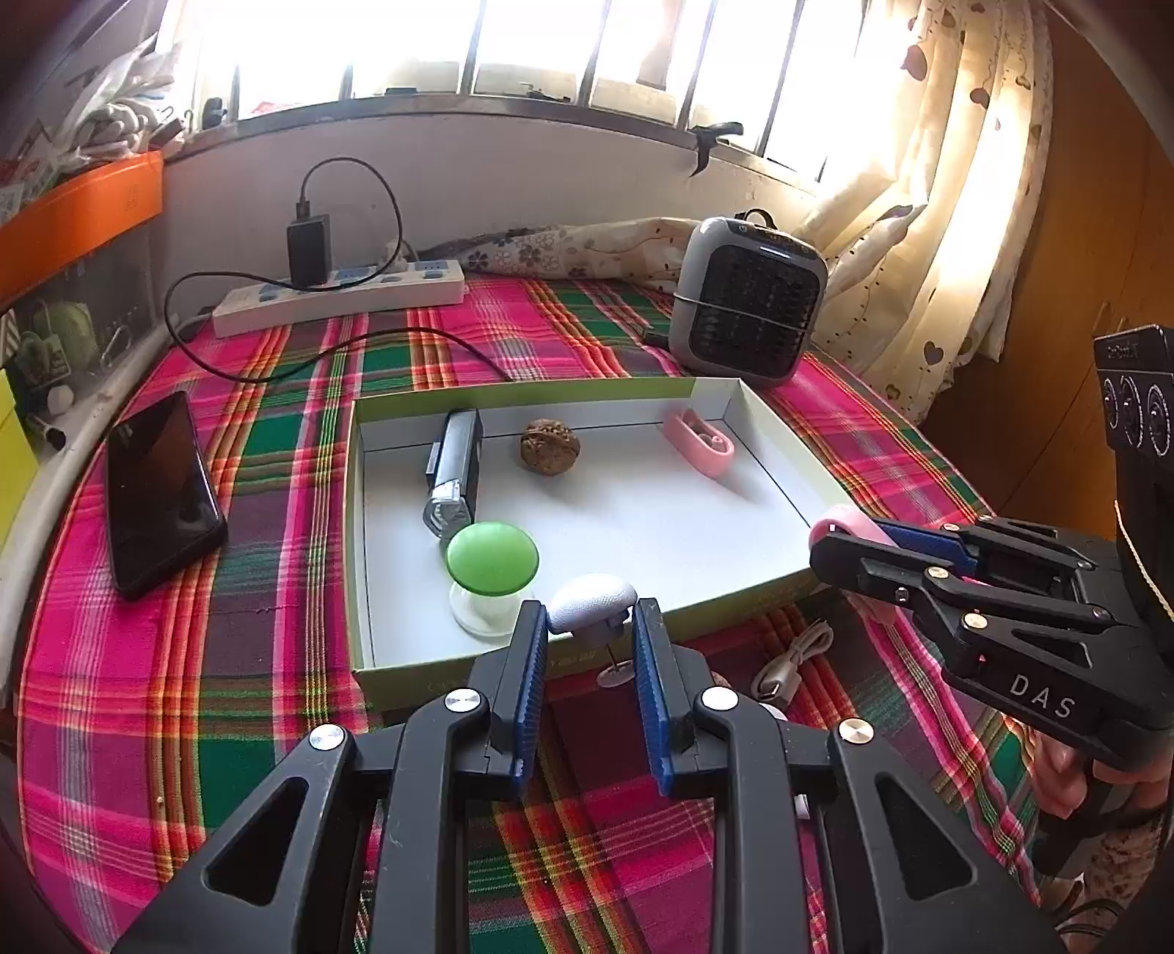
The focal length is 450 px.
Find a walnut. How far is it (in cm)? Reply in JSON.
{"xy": [551, 447], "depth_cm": 22.3}
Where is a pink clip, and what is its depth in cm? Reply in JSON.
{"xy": [701, 443], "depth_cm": 25.3}
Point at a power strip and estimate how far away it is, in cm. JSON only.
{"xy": [345, 294], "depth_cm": 33.8}
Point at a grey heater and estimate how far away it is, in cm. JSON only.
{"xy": [749, 301], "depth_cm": 30.9}
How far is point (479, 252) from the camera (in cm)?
44.8
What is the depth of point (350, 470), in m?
0.175
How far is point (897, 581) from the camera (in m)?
0.113
